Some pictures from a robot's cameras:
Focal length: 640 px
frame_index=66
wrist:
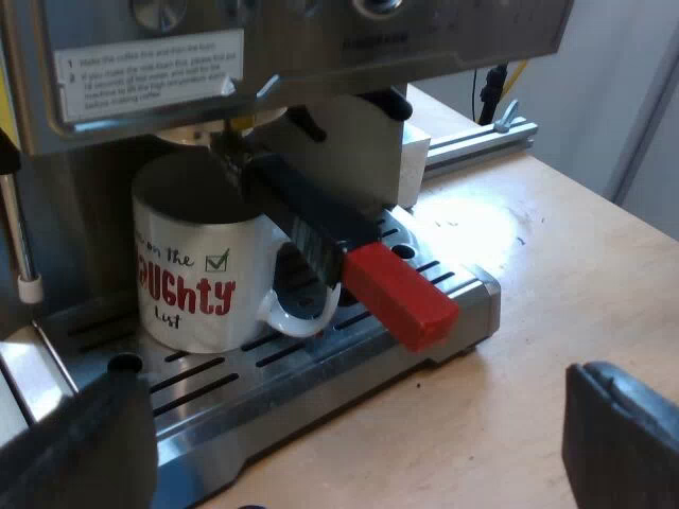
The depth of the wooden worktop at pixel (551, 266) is 611 mm.
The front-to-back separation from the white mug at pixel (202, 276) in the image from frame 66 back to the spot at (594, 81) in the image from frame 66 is 1087 mm.
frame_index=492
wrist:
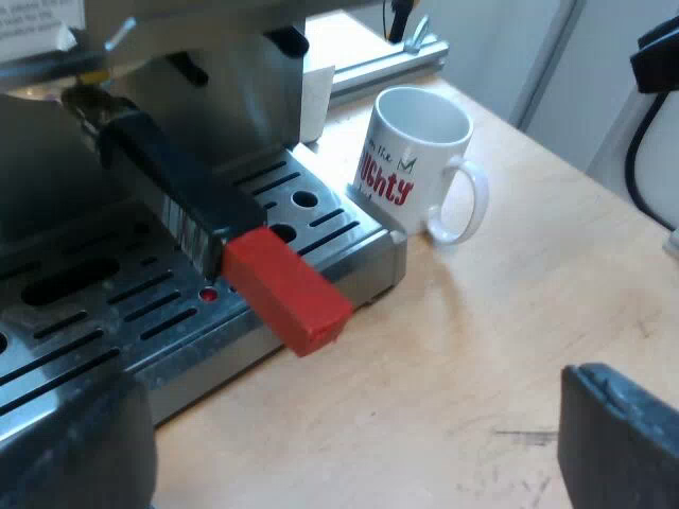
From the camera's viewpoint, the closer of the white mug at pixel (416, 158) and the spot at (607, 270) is the white mug at pixel (416, 158).
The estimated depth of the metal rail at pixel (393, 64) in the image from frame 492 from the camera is 698 mm.
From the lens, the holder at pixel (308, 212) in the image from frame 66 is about 263 mm away.
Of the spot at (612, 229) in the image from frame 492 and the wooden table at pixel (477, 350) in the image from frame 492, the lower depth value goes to the wooden table at pixel (477, 350) in the image from frame 492.
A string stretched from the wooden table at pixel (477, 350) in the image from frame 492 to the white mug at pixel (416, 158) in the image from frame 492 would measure 151 mm.
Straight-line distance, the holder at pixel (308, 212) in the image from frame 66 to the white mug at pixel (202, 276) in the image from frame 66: 107 mm.
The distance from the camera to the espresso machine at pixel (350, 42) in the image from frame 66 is 279 mm.
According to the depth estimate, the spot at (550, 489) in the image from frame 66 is 411 mm from the camera.
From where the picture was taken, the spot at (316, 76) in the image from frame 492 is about 554 mm away.
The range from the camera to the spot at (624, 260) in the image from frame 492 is 589 mm.
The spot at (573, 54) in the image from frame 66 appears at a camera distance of 1447 mm.
